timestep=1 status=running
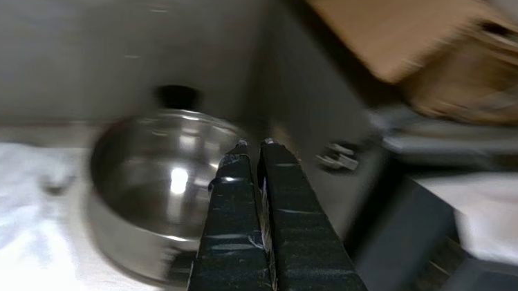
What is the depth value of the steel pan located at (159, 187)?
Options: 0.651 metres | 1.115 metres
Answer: 0.651 metres
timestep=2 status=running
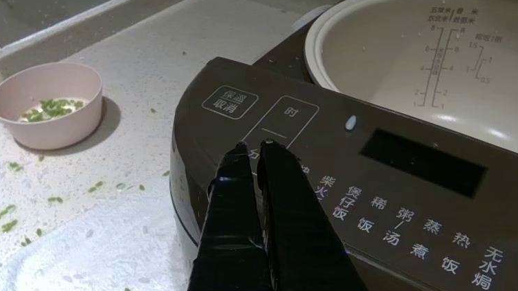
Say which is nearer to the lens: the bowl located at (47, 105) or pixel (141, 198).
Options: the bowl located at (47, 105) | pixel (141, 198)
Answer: pixel (141, 198)
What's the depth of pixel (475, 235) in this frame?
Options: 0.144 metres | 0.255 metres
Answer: 0.144 metres
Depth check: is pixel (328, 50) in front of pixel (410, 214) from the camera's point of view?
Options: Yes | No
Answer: No
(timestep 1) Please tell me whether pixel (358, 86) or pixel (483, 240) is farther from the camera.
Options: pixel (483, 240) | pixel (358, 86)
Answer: pixel (358, 86)
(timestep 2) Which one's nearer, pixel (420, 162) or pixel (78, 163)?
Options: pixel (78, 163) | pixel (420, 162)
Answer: pixel (420, 162)
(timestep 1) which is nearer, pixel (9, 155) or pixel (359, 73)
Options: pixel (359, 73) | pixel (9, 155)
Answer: pixel (359, 73)
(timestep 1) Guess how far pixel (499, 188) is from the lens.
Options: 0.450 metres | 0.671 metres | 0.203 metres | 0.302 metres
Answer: 0.450 metres
